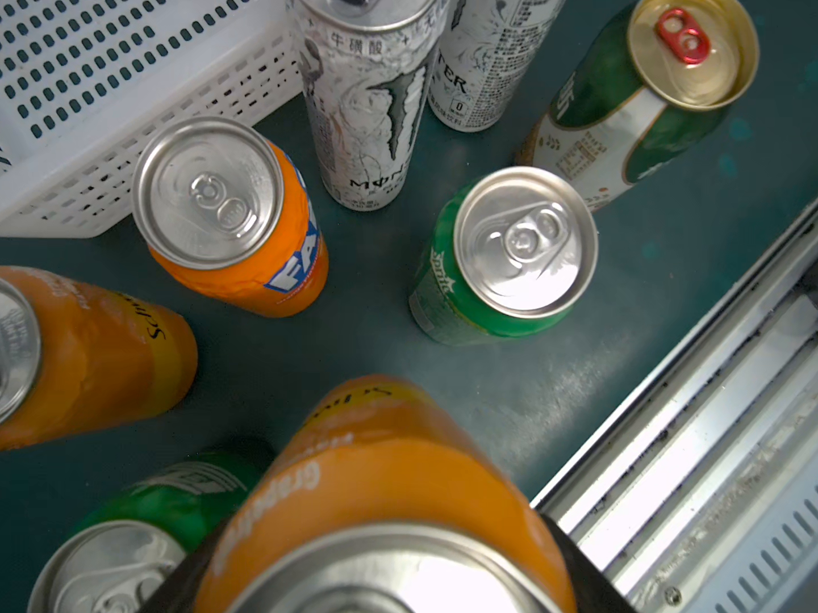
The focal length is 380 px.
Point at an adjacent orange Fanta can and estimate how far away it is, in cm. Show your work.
Pixel: (224, 211)
Opposite edges: (205, 294), (262, 137)
Apparent size = √((262 − 205)² + (294 − 137)²) = 167 px
Real size ≈ 5.9 cm
Distance = focal length × real size ÷ apparent size = 380 × 5.9 ÷ 167 = 13.4 cm
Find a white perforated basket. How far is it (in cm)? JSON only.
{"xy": [12, 93], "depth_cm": 24.9}
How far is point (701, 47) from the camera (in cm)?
14.8
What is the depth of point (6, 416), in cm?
12.5
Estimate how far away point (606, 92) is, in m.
0.162
